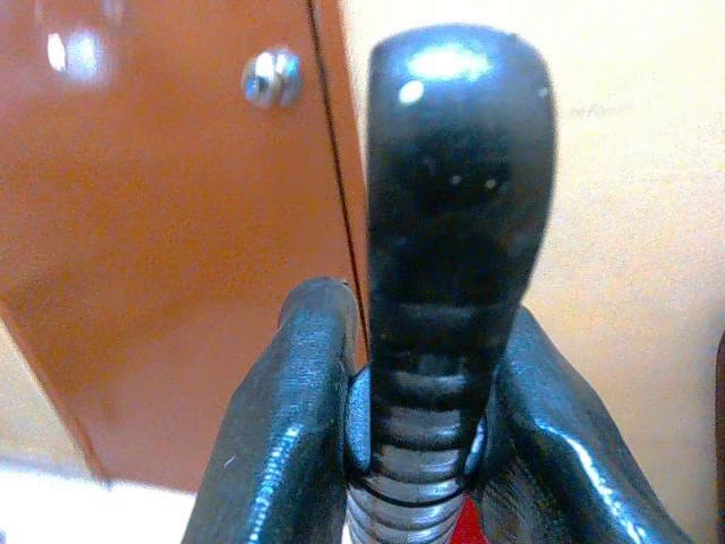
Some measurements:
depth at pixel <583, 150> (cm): 49.4
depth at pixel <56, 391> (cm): 103.5
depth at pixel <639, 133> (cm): 47.1
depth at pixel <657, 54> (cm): 43.5
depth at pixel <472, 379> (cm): 6.1
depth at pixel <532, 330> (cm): 7.2
